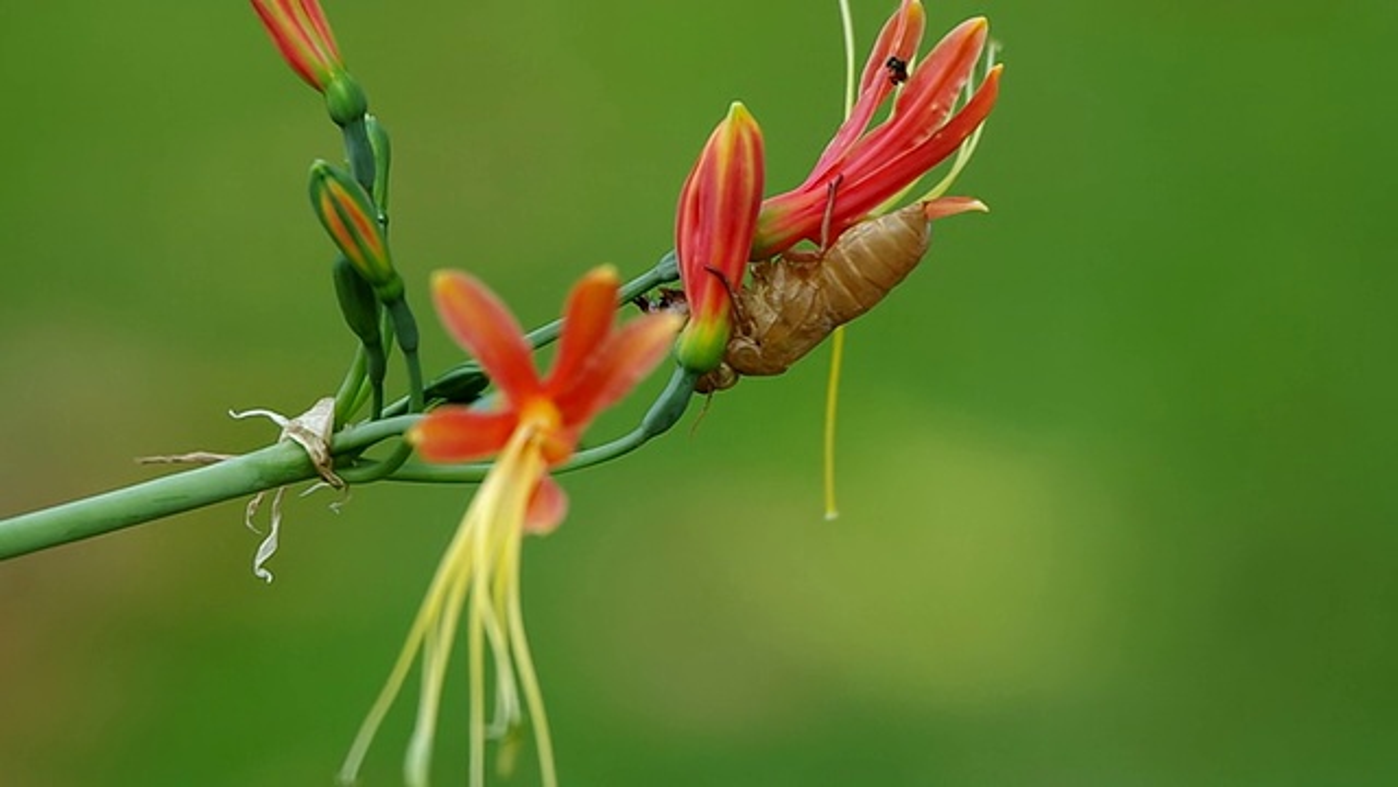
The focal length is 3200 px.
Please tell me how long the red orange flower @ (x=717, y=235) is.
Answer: About 2.8 centimeters.
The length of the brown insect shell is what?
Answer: About 2.6 centimeters.
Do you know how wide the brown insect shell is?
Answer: About 0.9 centimeters.
